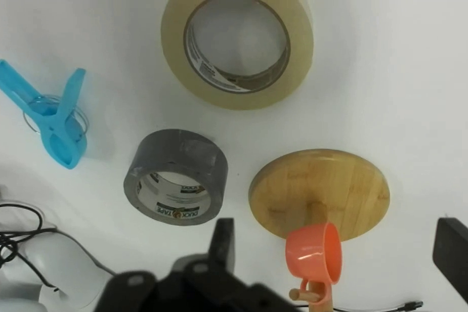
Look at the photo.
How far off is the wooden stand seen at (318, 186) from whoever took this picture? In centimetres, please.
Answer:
About 39.9 cm.
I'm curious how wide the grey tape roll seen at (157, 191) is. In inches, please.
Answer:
About 3.7 in.
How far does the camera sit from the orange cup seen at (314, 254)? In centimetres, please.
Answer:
About 32.5 cm.
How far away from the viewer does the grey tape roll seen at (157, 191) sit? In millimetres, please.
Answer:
About 418 mm.
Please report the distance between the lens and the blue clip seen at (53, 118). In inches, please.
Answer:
About 13.7 in.
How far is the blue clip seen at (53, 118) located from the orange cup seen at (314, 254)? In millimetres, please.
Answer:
About 272 mm.
